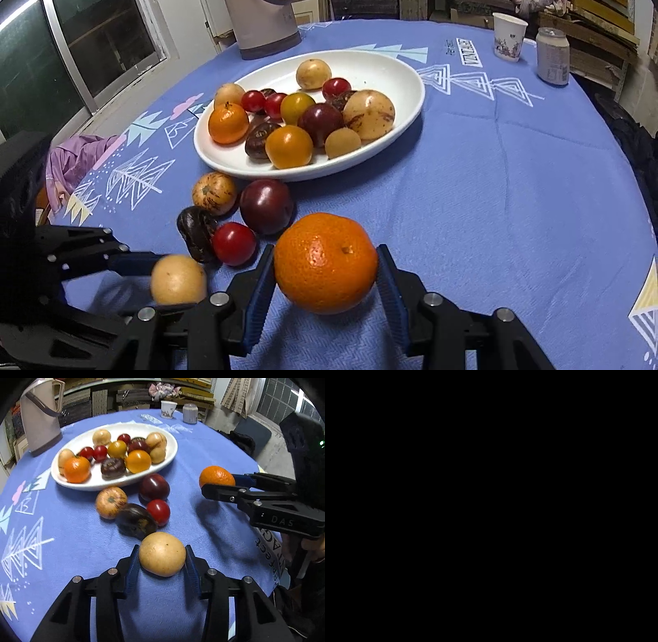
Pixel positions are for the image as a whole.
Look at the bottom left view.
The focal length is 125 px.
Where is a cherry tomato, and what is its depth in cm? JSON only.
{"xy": [158, 512], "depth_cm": 13.4}
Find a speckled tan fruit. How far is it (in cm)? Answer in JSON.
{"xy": [111, 502], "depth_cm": 13.3}
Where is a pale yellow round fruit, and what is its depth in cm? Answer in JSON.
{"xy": [162, 553], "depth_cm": 9.9}
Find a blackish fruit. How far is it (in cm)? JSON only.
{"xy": [136, 521], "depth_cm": 11.3}
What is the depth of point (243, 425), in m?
0.88
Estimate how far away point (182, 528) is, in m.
0.16
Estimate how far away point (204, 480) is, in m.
0.14
